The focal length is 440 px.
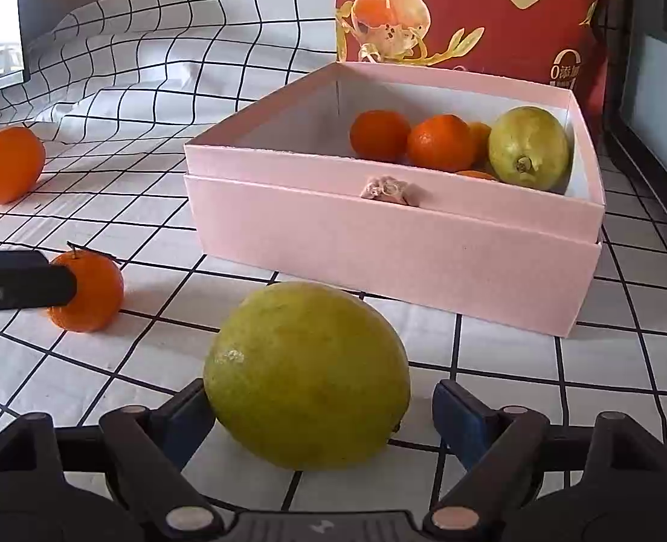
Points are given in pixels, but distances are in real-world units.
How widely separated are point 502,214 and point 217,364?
0.121 m

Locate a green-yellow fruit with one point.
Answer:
(309, 374)

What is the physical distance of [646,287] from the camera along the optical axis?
0.210m

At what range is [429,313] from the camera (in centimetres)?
20.6

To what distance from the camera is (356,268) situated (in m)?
0.212

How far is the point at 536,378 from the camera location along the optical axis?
0.171 meters

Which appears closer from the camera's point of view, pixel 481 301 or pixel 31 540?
pixel 31 540

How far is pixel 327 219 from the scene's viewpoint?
202 millimetres

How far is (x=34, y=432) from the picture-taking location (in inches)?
2.74

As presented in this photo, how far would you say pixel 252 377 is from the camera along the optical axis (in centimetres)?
10.6

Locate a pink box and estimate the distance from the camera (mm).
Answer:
(378, 247), 200 mm

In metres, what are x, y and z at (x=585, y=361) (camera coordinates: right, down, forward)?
(0.112, 0.040, 0.175)

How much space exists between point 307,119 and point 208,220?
13.2 cm

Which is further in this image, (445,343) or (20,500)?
(445,343)

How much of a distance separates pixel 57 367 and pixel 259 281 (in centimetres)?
11.5

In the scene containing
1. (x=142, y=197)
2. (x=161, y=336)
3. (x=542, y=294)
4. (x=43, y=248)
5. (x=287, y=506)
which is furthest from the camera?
(x=142, y=197)

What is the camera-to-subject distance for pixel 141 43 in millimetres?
454

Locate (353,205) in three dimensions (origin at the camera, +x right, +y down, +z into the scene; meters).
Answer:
(0.008, -0.028, 0.192)
